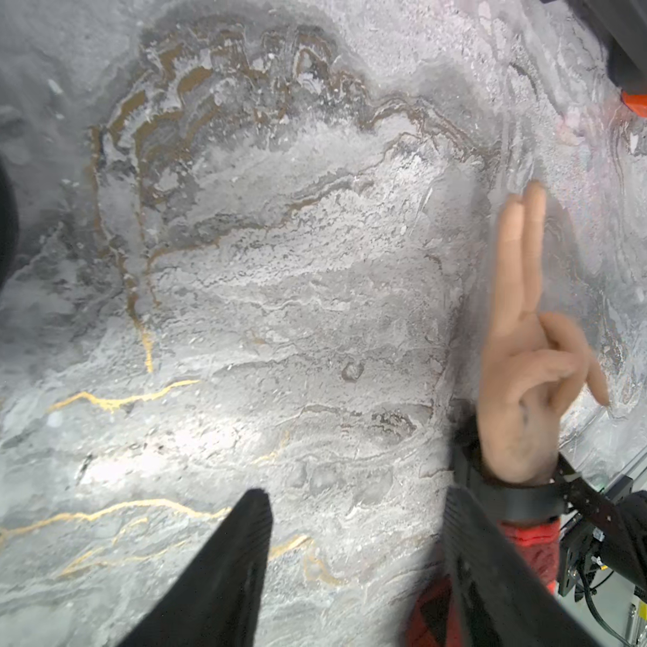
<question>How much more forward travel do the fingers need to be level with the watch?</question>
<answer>about 3.6 in</answer>
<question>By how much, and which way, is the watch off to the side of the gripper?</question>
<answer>3.9 in right</answer>
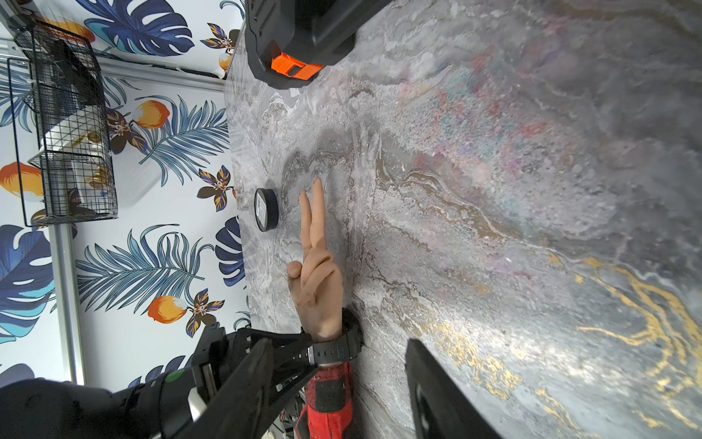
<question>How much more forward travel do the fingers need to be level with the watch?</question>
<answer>about 4.5 in</answer>
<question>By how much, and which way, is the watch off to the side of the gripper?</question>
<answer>0.2 in left</answer>
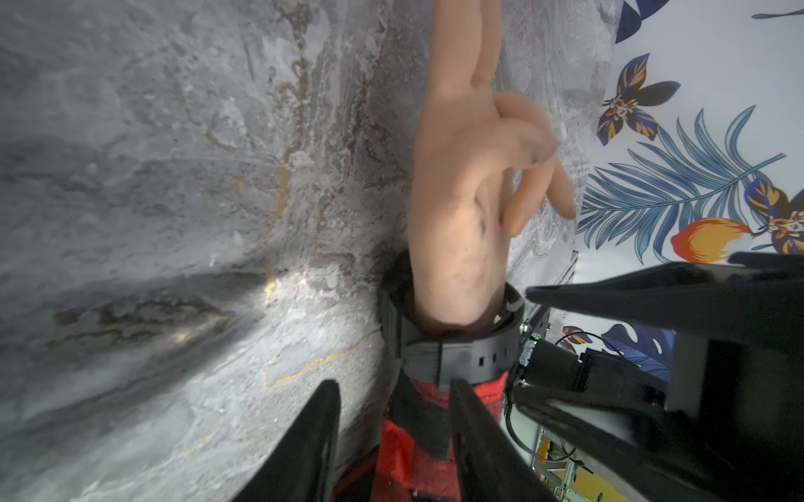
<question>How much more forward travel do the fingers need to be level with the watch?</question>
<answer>about 1.2 in</answer>
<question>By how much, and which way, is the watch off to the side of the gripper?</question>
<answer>1.3 in right</answer>
